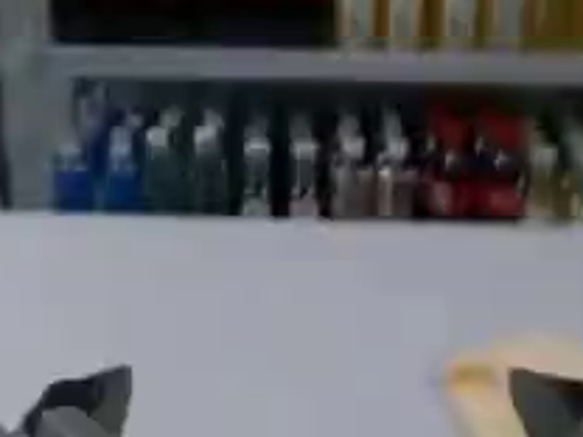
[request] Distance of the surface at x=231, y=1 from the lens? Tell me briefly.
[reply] 1.35 m, roughly.
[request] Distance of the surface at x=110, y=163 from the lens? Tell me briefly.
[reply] 1.42 m, roughly.
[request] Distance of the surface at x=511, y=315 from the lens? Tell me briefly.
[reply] 0.53 m, roughly.
